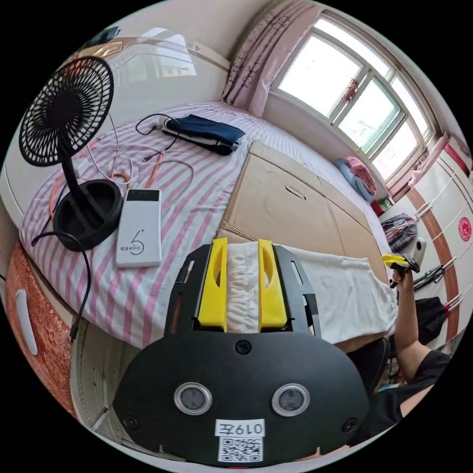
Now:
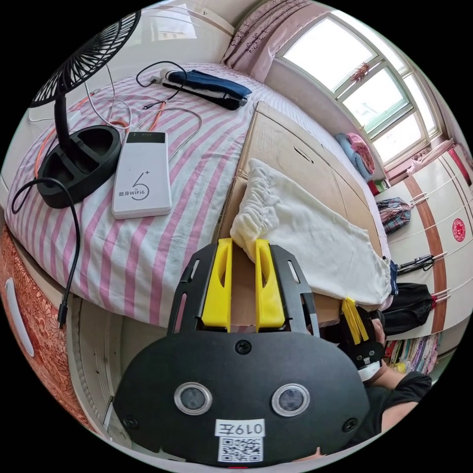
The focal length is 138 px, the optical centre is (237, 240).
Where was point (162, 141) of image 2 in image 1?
[156, 199]
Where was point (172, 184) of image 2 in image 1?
[163, 239]
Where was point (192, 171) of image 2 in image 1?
[182, 226]
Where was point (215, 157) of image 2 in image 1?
[202, 210]
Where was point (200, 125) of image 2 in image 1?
[192, 178]
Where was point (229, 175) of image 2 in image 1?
[214, 227]
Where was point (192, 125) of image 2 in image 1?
[185, 178]
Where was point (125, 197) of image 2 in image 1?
[125, 252]
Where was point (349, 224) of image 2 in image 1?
[344, 259]
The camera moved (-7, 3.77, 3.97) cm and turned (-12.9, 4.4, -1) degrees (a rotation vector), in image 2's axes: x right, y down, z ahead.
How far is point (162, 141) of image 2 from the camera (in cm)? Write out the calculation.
In image 1: (156, 199)
Lens distortion: too large to triangulate
Depth ≈ 23.0 cm
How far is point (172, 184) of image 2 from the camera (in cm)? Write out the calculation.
In image 1: (163, 239)
Lens distortion: too large to triangulate
Depth ≈ 24.2 cm
